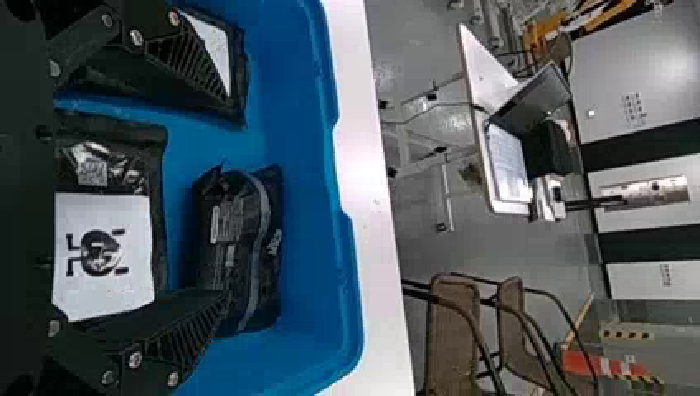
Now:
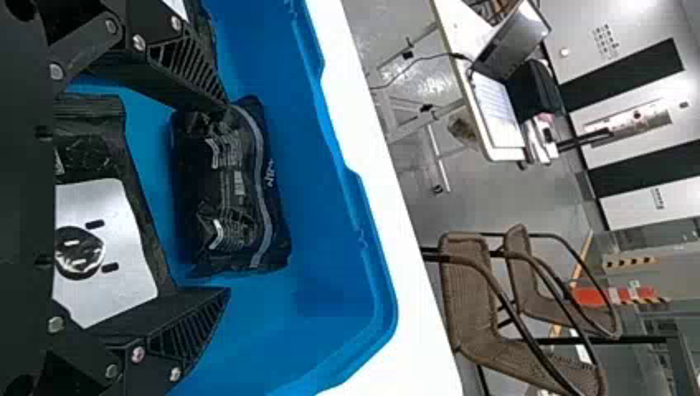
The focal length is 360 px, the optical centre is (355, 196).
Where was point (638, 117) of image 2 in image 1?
[656, 190]
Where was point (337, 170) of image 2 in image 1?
[332, 212]
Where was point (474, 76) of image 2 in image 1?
[491, 128]
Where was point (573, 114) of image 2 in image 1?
[591, 175]
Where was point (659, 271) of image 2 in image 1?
[657, 350]
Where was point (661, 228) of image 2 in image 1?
[665, 306]
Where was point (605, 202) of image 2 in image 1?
[610, 268]
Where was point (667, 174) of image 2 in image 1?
[678, 251]
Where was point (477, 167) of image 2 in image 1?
[485, 212]
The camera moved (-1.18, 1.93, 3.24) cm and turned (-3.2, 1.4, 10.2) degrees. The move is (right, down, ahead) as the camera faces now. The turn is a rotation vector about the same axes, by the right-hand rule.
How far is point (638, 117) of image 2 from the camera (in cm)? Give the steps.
Same point in image 1: (656, 190)
Lens distortion: small
With the camera's turn undone = (656, 190) rotated by (3.2, -1.4, -10.2) degrees = (636, 118)
Shift in x = 636 - 638 = -2 px, too small to triangulate
Estimated depth ≈ 810.5 cm
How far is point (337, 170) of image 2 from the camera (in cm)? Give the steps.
Same point in image 1: (332, 212)
Lens distortion: small
With the camera's turn undone = (332, 212) rotated by (3.2, -1.4, -10.2) degrees = (325, 197)
Shift in y = 197 - 170 = 27 px
Pixels from centre = 197 - 196 = 1 px
Depth = (focal length · move down - pixels from centre · move ahead) / shift = (360 · 1.93 - 1 · 3.24) / 27 = (694.8 - 3.24) / 27 = 691.56 / 27 = 25.6 cm
